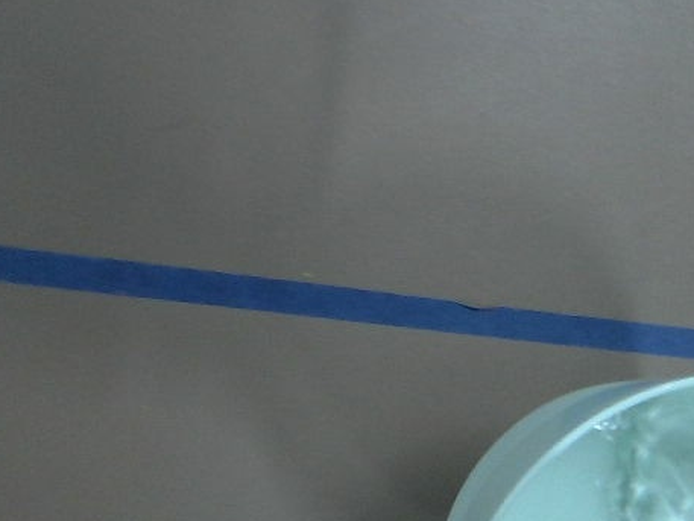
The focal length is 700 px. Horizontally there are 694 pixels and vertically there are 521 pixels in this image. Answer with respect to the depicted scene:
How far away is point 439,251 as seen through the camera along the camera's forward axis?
8.78 inches

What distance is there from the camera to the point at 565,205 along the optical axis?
0.745 ft

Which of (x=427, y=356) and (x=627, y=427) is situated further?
(x=427, y=356)

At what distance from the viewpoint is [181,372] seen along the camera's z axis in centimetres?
21.6

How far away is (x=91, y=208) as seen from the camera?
213mm

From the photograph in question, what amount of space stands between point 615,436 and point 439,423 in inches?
2.16

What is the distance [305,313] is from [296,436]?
0.038 meters

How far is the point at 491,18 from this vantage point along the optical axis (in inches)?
8.79

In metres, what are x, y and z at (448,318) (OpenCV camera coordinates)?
(0.033, 0.018, 0.224)

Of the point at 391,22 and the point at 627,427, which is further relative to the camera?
the point at 391,22

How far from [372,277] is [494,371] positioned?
1.98 inches

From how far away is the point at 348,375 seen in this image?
221 millimetres

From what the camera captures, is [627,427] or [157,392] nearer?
[627,427]

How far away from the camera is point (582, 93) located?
0.746ft

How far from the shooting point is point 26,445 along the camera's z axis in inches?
8.37

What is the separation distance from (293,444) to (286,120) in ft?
0.328

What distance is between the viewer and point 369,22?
21.9 centimetres

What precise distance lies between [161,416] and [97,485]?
0.089 feet

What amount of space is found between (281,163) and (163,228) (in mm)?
40

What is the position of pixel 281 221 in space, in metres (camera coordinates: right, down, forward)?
(-0.020, -0.012, 0.218)

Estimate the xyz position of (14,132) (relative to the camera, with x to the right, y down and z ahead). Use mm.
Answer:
(-96, -37, 210)
